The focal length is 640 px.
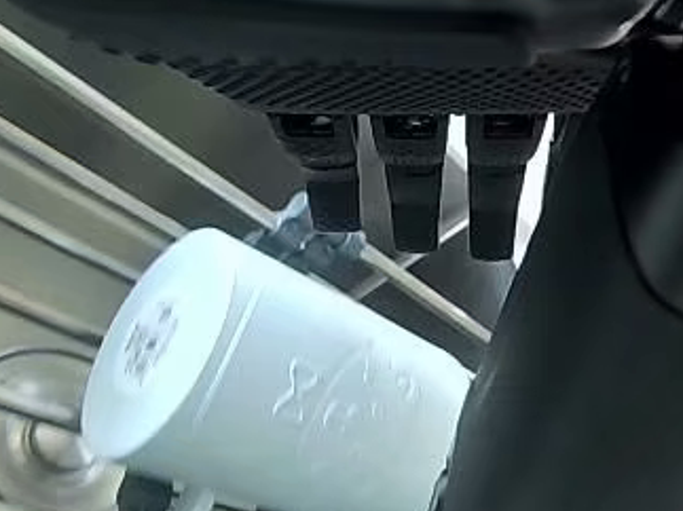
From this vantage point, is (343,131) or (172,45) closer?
(172,45)

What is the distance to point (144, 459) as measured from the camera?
0.176m

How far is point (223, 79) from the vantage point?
0.081m

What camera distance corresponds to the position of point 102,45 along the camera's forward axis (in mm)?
66

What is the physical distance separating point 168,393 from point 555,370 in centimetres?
13.4

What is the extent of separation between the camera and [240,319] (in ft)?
0.563

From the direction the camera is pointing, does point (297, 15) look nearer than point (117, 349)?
Yes

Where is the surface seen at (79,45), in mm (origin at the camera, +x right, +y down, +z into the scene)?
(-108, -89, 292)

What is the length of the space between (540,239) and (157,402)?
5.33 inches

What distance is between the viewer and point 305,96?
0.283 feet

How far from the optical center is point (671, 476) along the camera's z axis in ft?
0.189

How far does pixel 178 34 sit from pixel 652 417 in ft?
0.181

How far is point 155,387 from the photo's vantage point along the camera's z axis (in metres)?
0.180

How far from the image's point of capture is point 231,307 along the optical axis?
0.176 metres

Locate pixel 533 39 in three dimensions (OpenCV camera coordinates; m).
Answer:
(0.016, -0.019, 0.052)

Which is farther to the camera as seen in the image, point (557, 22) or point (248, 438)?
point (248, 438)
